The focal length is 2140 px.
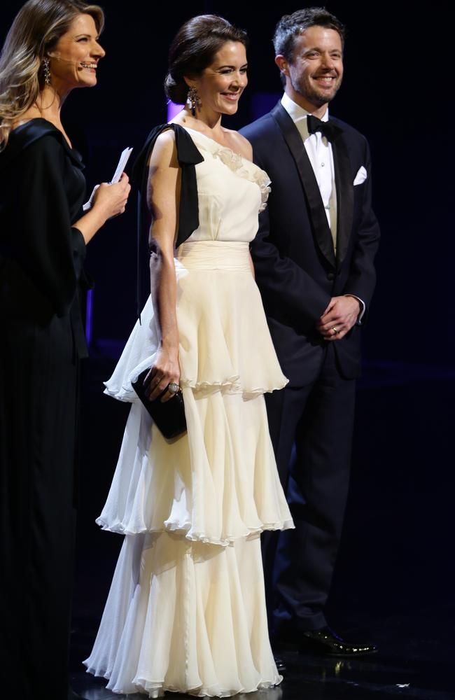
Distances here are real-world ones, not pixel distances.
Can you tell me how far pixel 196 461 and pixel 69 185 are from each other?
106cm

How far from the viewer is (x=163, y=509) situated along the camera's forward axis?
591cm

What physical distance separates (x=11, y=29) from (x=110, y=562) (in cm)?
380

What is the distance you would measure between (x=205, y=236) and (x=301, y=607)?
4.87ft

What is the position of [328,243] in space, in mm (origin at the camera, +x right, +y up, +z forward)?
(327, 343, 6934)

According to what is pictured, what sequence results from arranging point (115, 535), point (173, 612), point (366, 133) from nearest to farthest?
1. point (173, 612)
2. point (115, 535)
3. point (366, 133)

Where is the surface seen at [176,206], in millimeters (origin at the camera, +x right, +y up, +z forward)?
(-141, 391, 5863)

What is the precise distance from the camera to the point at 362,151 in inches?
286

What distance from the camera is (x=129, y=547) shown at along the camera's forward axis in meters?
6.07

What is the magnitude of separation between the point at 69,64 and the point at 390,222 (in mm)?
14397

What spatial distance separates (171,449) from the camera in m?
5.95

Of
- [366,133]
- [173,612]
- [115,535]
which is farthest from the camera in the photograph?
[366,133]

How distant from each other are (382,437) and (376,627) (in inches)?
267

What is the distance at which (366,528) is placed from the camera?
971cm

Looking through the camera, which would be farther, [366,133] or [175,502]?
[366,133]

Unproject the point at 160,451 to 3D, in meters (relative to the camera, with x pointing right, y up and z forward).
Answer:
(-0.19, -0.28, 5.96)

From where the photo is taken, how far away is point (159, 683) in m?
5.76

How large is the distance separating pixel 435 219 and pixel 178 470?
13562 mm

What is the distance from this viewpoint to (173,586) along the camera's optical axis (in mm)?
5875

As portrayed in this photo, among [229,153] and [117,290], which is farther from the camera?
[117,290]

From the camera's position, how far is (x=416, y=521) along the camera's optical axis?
9984 millimetres

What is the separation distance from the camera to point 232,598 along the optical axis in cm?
596

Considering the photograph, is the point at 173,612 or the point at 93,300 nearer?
the point at 173,612
